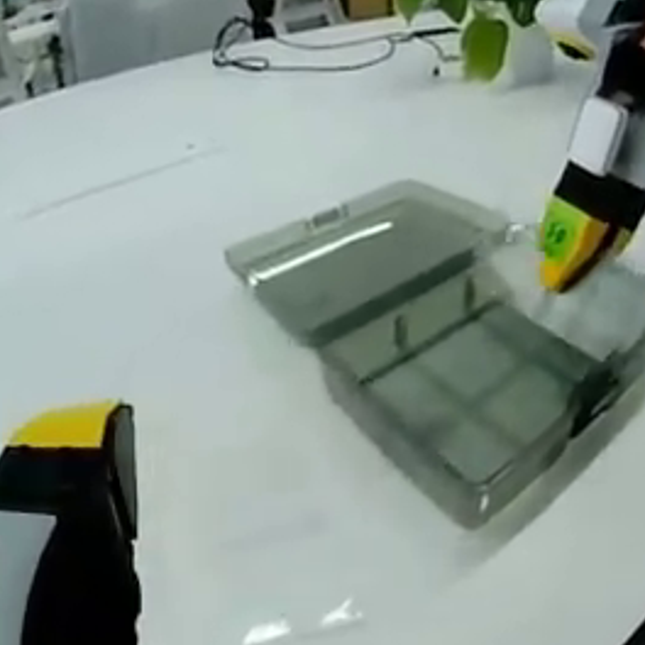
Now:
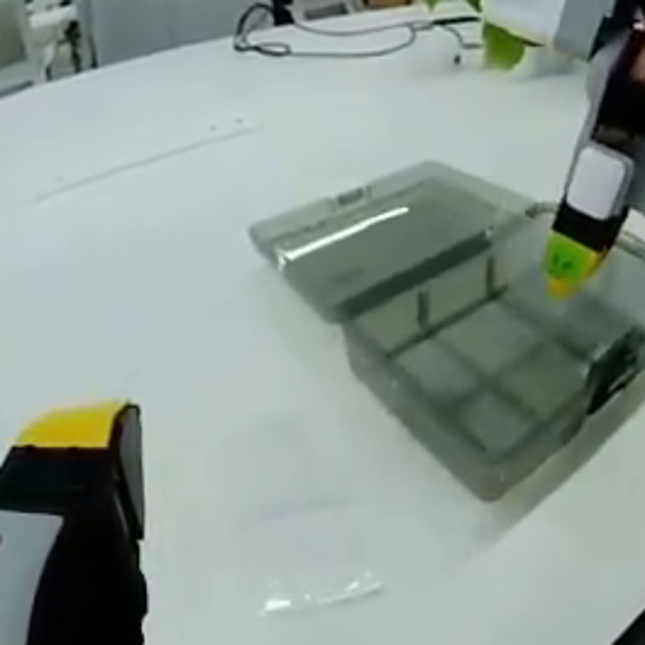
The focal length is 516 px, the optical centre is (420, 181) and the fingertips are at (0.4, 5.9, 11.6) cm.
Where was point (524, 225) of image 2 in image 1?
[502, 244]
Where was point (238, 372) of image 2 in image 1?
[215, 398]
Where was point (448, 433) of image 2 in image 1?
[427, 462]
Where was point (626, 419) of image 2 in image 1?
[611, 439]
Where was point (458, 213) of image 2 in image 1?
[435, 233]
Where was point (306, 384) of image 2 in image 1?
[284, 410]
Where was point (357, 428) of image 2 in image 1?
[336, 456]
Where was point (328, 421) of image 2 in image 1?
[307, 447]
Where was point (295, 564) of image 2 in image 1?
[279, 591]
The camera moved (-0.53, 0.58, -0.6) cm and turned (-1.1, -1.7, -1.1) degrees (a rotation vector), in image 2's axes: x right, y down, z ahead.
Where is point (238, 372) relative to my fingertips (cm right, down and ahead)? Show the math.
Match in image 1: (215, 398)
Lens distortion: too large to triangulate
Depth ~ 25.7 cm
Right of the camera ~ -10.0 cm
Down from the camera ~ 10.5 cm
From the fingertips = (right, down, depth) - fingertips = (-10.0, 10.5, 25.7) - (0.4, 5.9, 11.6) = (-10.4, 4.6, 14.1) cm
Between the fingers? no
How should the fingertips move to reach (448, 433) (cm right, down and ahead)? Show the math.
Match in image 1: (427, 462)
Lens distortion: too large to triangulate
Depth ~ 18.8 cm
Right of the camera ~ 1.1 cm
Down from the camera ~ 10.1 cm
From the fingertips = (right, down, depth) - fingertips = (1.1, 10.1, 18.8) - (0.4, 5.9, 11.6) = (0.7, 4.2, 7.2) cm
Between the fingers? no
